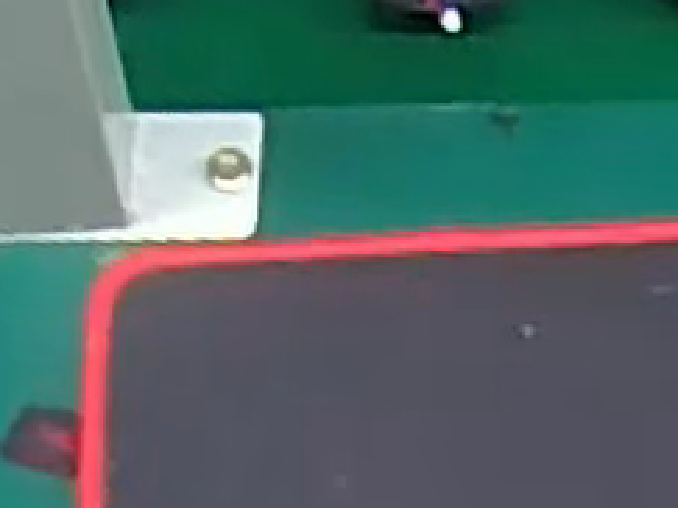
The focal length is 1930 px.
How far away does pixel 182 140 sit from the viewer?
19.90 inches

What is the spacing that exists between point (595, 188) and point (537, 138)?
0.023 meters

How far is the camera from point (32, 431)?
472 mm

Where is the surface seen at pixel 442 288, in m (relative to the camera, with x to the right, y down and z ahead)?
(0.025, 0.009, 0.476)

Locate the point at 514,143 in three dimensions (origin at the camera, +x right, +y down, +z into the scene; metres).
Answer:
(0.046, -0.029, 0.510)

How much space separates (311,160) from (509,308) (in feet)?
0.225

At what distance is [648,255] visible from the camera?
48.2 centimetres

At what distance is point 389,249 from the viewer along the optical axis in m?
0.478

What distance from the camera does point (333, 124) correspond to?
51.3cm

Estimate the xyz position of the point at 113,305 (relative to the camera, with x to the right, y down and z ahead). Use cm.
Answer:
(-5.5, 1.3, 48.3)

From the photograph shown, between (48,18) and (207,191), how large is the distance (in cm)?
9.3

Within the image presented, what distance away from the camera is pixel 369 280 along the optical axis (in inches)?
18.67

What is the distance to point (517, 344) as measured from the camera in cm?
47.8

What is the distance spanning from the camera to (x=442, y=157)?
0.508m

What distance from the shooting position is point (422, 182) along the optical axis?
503 millimetres
